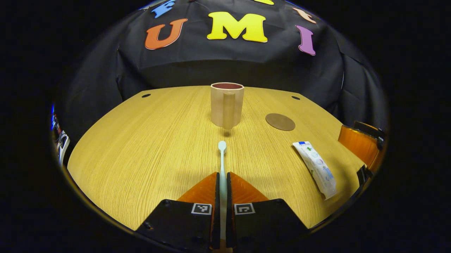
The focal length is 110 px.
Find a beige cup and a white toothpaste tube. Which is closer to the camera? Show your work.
Beige cup: pixel (227, 91), depth: about 20.1 cm
White toothpaste tube: pixel (315, 163), depth: about 14.5 cm
Comparison: 14.5 < 20.1
Closer: white toothpaste tube
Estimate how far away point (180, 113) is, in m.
0.313
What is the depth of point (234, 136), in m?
0.238
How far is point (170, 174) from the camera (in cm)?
15.1
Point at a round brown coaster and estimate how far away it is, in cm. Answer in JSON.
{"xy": [277, 120], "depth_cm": 29.7}
